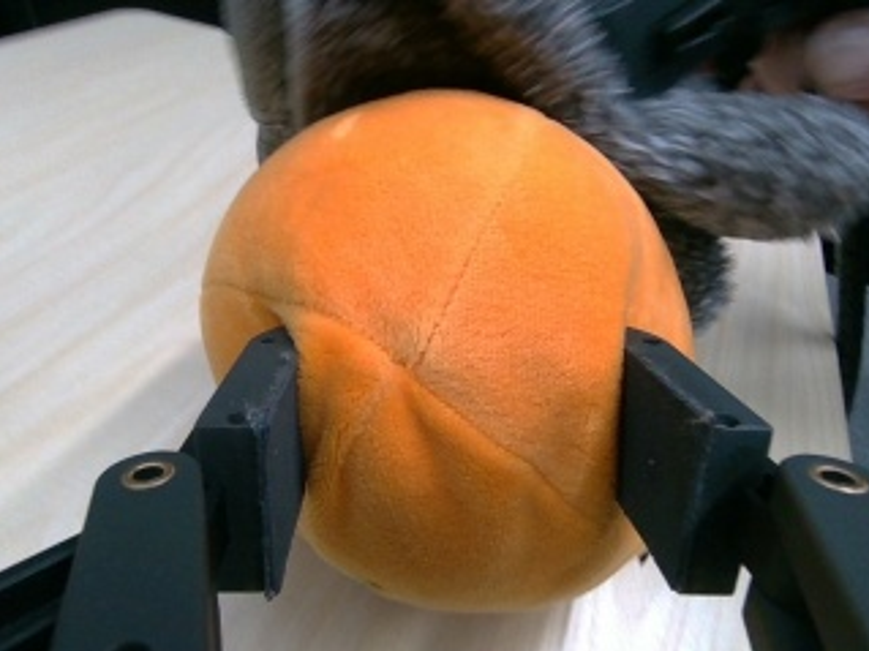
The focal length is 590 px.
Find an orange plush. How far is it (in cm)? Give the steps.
Position in the image: (437, 238)
Opposite edges: (336, 119), (592, 584)
Size in the image = √((592 − 336)² + (584 − 119)²) = 531 px
Physical size ≈ 8.6 cm
Distance = focal length × physical size ÷ size in the image = 590 × 8.6 ÷ 531 = 9.6 cm
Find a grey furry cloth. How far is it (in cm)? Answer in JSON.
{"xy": [747, 164], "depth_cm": 12.0}
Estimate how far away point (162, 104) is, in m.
0.400
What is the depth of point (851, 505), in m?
0.061
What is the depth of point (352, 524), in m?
0.090
